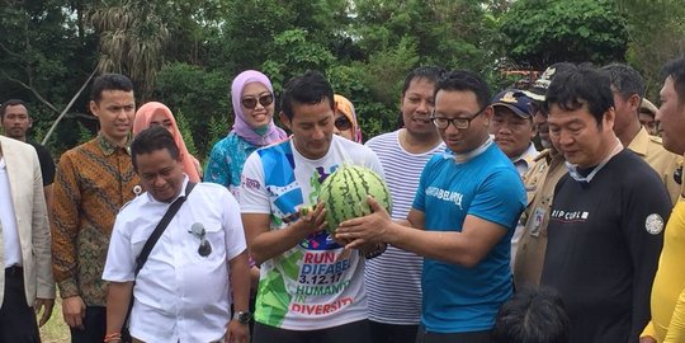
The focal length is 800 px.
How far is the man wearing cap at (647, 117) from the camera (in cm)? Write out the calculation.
Endpoints: (648, 99), (648, 132)
Physical size ≈ 25.5 cm
Size in the image = 132 − 99 = 33 px
Distance from the camera = focal length × physical size ÷ size in the image = 800 × 25.5 ÷ 33 = 618.2 cm
